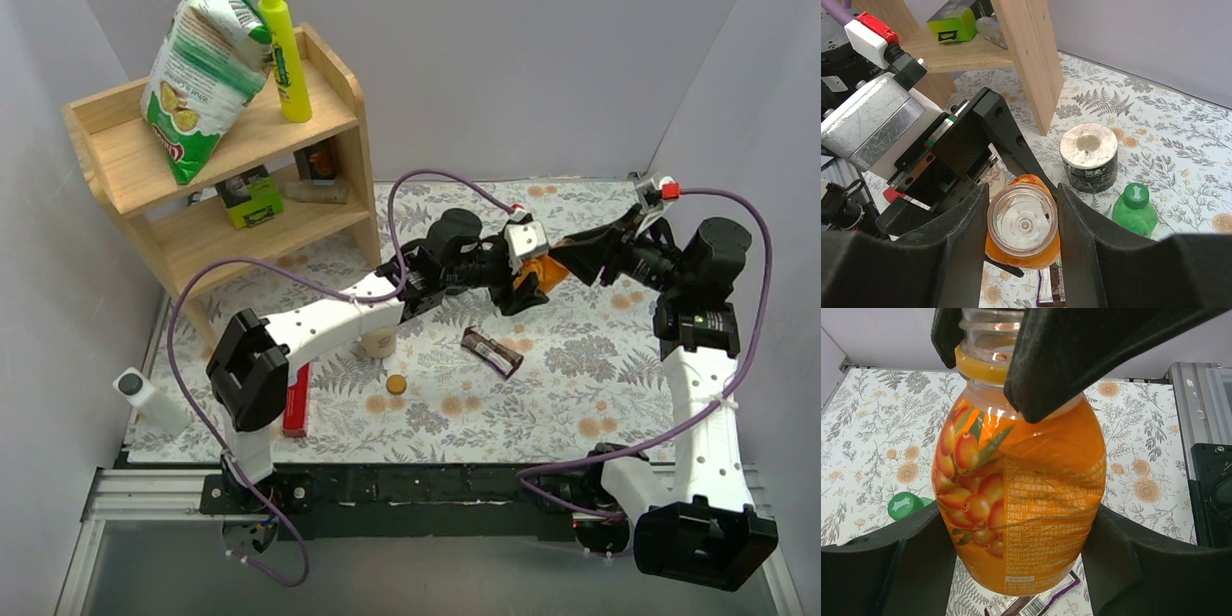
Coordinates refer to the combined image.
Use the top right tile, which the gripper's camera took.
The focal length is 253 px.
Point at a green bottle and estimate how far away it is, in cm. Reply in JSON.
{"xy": [1134, 214], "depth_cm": 32.5}
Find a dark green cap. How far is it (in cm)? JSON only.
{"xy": [1136, 196], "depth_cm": 30.6}
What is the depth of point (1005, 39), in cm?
42.6
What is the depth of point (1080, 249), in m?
0.072
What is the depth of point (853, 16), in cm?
16.5
